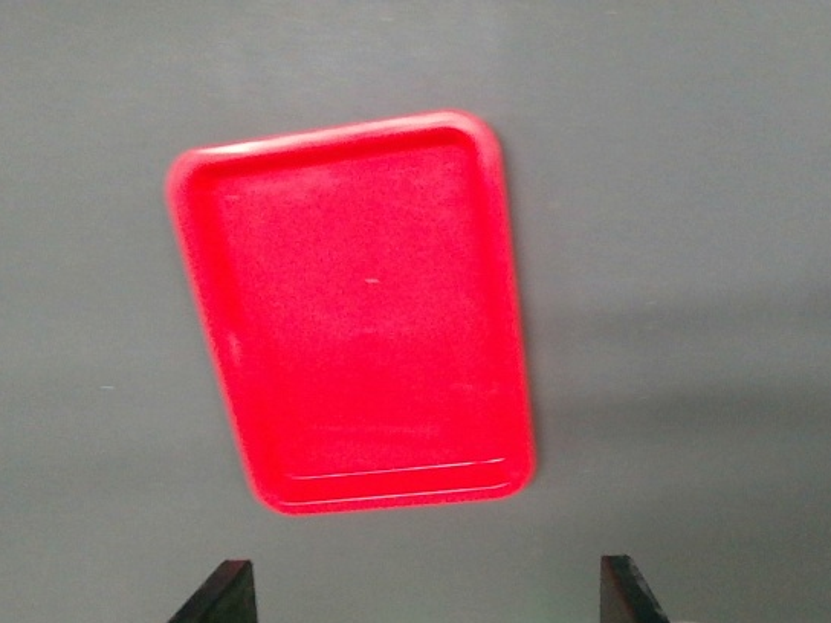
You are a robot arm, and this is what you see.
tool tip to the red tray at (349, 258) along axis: 35.6 centimeters
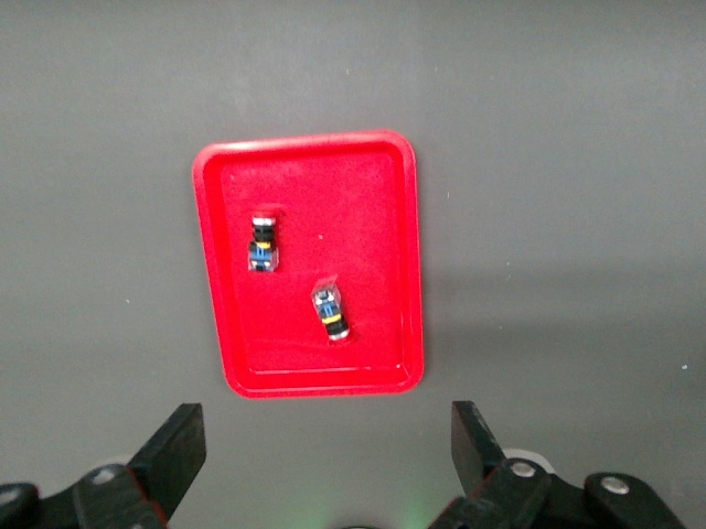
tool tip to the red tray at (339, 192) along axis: 38.2 centimeters
